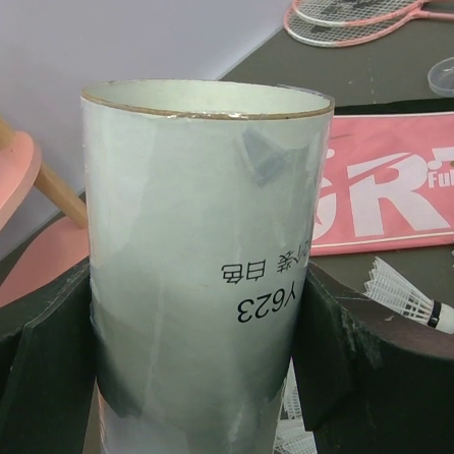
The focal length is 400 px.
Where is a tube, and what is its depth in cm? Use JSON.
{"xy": [203, 200], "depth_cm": 7.8}
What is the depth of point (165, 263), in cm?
8.5
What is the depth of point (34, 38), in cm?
57.8
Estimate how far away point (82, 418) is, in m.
0.11
